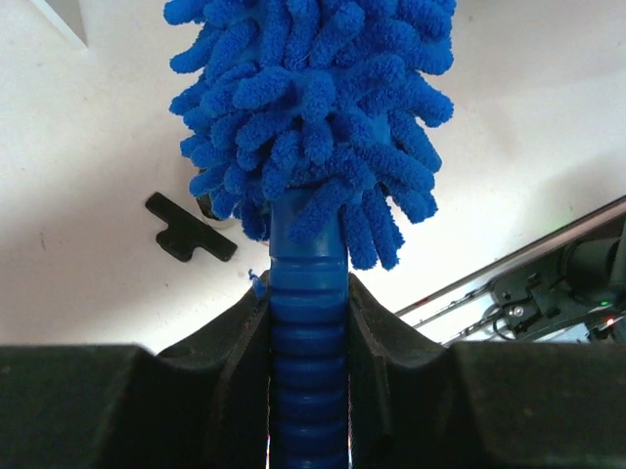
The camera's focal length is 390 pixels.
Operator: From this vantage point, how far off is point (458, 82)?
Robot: 420 millimeters.
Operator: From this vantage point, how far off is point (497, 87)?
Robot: 421 millimeters.
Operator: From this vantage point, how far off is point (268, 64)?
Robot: 103 millimeters.
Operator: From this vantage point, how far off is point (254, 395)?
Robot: 87 millimeters.
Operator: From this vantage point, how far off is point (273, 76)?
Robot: 97 millimeters.
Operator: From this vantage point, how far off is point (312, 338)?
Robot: 110 millimeters.
